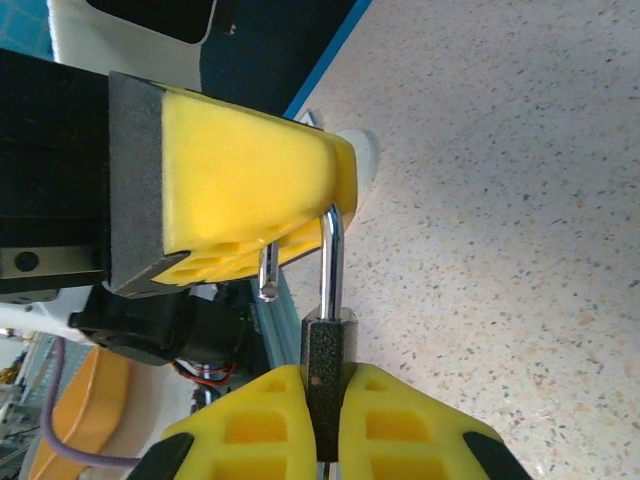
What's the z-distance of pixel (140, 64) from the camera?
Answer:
13 cm
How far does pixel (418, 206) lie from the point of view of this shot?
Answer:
29 cm
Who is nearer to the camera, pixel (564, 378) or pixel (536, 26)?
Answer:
Pixel (564, 378)
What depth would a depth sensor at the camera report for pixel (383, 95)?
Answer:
39 cm
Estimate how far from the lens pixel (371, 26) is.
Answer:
47 cm
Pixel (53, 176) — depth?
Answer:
11 cm
